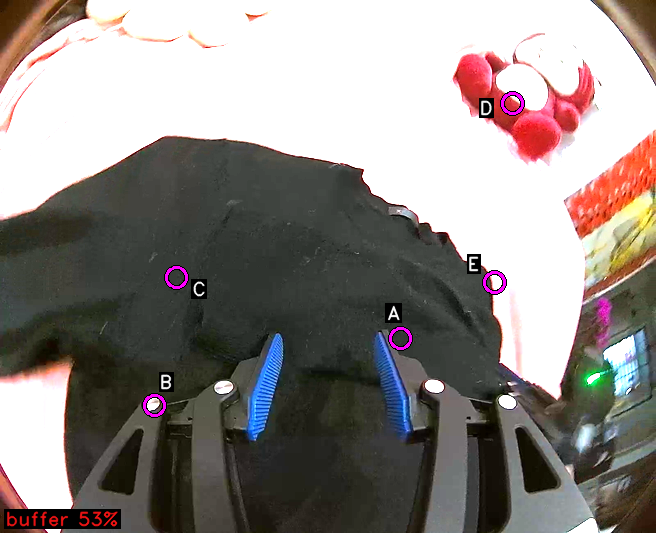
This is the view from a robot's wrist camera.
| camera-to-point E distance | 16.7 inches. |
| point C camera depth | 4.2 inches. |
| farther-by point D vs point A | 12.6 inches. |
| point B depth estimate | 2.4 inches. |
